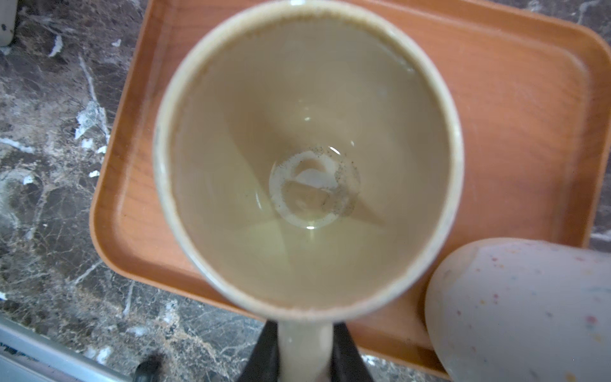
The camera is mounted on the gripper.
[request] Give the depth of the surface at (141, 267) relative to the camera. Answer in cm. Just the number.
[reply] 14.6
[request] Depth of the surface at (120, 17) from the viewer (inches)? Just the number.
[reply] 6.3
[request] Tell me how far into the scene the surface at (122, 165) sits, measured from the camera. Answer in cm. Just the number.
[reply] 14.9
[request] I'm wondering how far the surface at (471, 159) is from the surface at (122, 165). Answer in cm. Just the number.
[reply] 23.9
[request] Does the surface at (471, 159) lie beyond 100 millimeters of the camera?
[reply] yes
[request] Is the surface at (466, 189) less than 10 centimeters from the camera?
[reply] no
